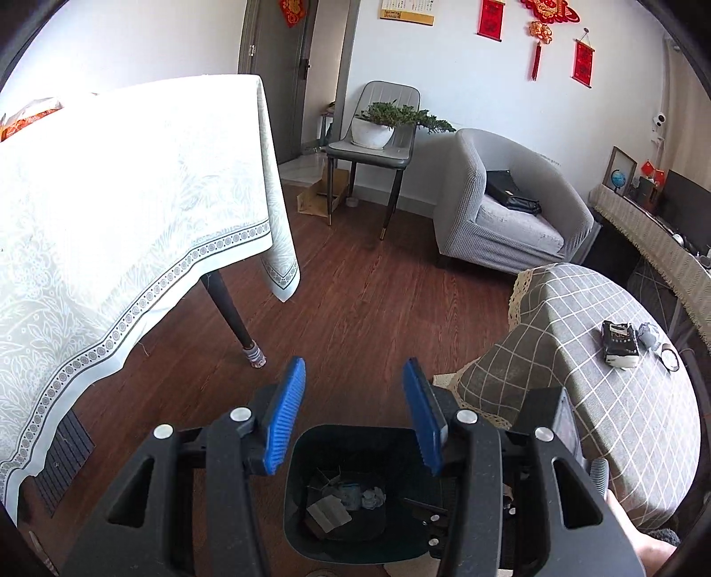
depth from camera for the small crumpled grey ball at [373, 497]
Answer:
48.5 centimetres.
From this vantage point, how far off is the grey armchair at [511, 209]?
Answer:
110.5 centimetres.
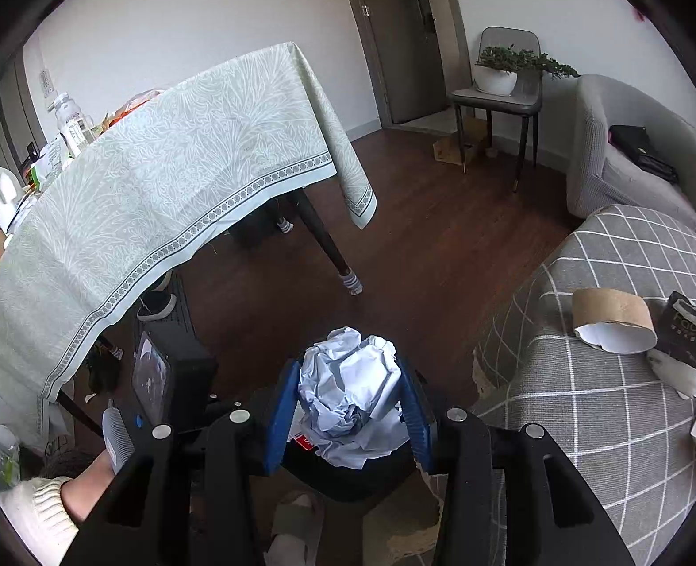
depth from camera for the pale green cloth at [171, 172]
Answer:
34.4 centimetres.
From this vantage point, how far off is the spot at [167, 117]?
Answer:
29.4 centimetres.
